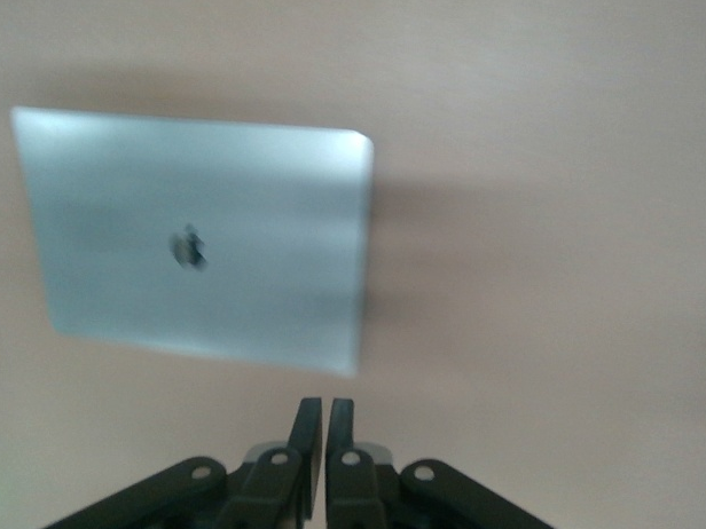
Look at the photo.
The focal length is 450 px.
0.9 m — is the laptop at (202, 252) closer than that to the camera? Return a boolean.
true

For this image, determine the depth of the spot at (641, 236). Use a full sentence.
From the lens, the spot at (641, 236) is about 0.343 m away.

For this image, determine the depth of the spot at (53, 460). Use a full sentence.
The spot at (53, 460) lies at roughly 0.504 m from the camera.

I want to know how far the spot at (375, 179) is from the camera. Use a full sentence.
The camera depth at the spot at (375, 179) is 0.358 m.

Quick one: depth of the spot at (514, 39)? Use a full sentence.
The spot at (514, 39) sits 0.314 m from the camera.

